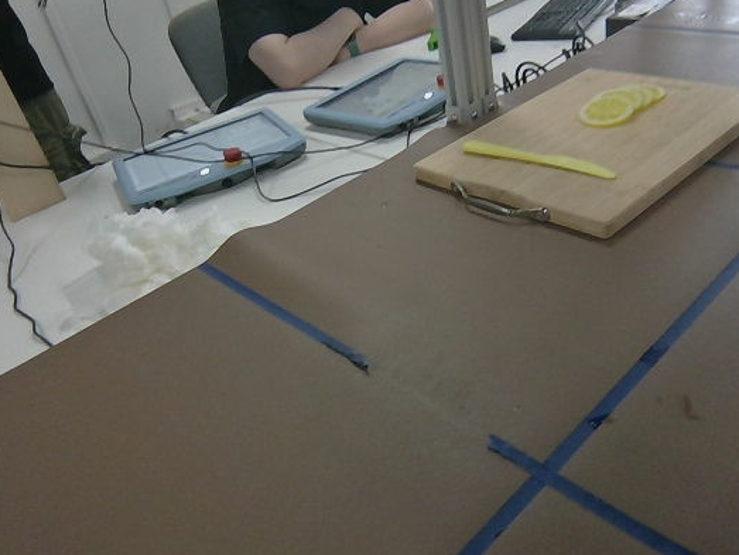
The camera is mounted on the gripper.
From this vantage point, how far off is the spot at pixel [570, 112], in mm?
=> It's 739 mm away.
From this vantage point, how far off is the spot at pixel [31, 204], in mm?
=> It's 1096 mm away.
From this vantage point, how far off is the spot at pixel [144, 263], in mm?
=> It's 783 mm away.
From this vantage point, how far off is the spot at pixel [481, 431], in mm?
=> It's 409 mm away.
From this vantage point, how far off is the spot at pixel [557, 195], in mm?
=> It's 589 mm away.
From this vantage point, how far off is the spot at pixel [565, 132], in mm?
=> It's 695 mm away.
